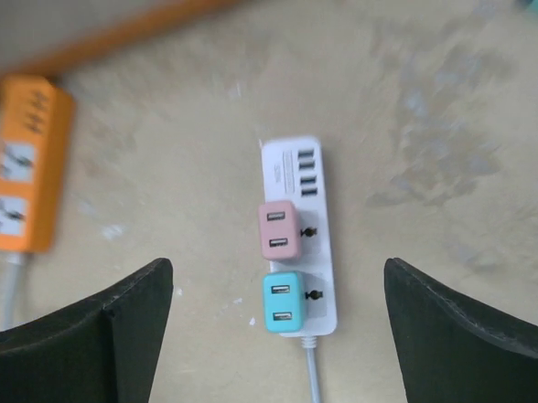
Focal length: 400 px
Question: Which side, right or left, should the arm veer to avoid clipping the orange power strip at (37, 105)?
Answer: right

Question: With image x growing to the right, if the target is the teal two-port plug at (282, 283) and the gripper is at the orange power strip at (37, 105), is the error (target x minus gripper x) negative or positive?
Answer: positive

Question: If this picture were rotated 90 degrees clockwise, which of the orange power strip at (37, 105) or the teal two-port plug at (282, 283) would be further left?
Answer: the teal two-port plug

Question: If claim one is that the teal two-port plug at (282, 283) is narrower than the orange power strip at (37, 105) and claim two is that the teal two-port plug at (282, 283) is wider than the orange power strip at (37, 105), which is mistaken, claim two or claim one?
Answer: claim two

